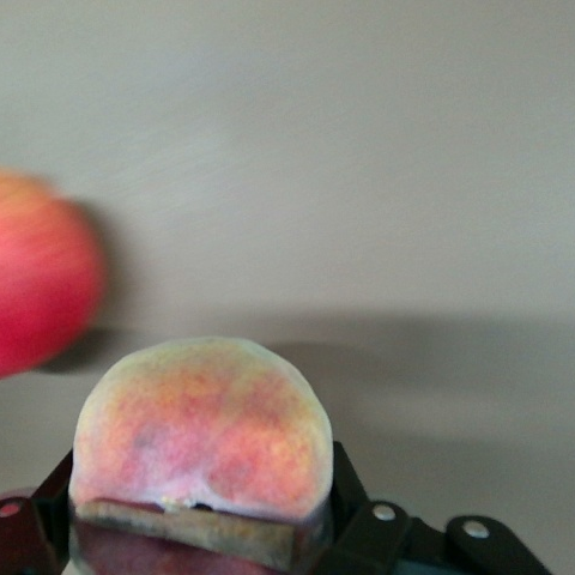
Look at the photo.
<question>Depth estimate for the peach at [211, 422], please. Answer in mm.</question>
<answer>About 107 mm.</answer>
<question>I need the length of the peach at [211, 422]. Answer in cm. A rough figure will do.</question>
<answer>About 6 cm.</answer>
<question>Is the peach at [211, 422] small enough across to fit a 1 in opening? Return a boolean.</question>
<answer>False</answer>
